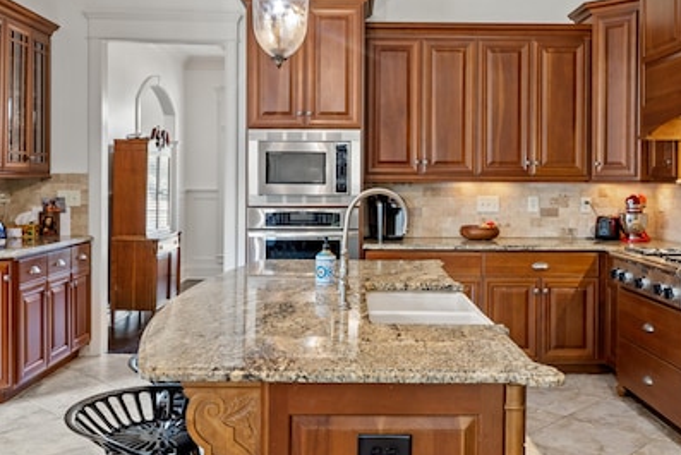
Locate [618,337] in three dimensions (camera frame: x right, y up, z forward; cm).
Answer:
(170, -67, 408)

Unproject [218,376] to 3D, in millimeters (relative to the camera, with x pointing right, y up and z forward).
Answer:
(-267, -328, 1526)

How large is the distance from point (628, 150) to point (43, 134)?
13.4 feet

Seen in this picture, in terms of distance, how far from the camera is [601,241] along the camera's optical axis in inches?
187

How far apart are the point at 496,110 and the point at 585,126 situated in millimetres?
634

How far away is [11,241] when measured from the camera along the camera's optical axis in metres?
4.41

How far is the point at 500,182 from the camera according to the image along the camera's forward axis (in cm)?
492

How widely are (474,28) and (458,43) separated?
0.15m

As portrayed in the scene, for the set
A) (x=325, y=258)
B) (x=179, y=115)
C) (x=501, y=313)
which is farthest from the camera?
(x=179, y=115)

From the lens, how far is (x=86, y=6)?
5.02 metres

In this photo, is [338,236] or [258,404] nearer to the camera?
[258,404]

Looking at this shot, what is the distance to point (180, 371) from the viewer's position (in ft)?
5.03

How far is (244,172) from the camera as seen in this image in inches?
188

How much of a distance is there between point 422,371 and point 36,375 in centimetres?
354

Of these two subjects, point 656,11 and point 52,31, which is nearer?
point 656,11

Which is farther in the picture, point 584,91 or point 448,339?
point 584,91

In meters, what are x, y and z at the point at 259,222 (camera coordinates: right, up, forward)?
(-0.54, 0.04, 4.56)

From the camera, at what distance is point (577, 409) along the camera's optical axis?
12.6ft

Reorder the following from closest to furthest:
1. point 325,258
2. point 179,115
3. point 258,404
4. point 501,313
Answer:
point 258,404 → point 325,258 → point 501,313 → point 179,115

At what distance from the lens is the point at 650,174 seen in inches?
170

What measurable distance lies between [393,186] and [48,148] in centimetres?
255

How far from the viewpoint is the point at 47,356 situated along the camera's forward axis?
4.44 meters

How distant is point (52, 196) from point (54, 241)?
57cm
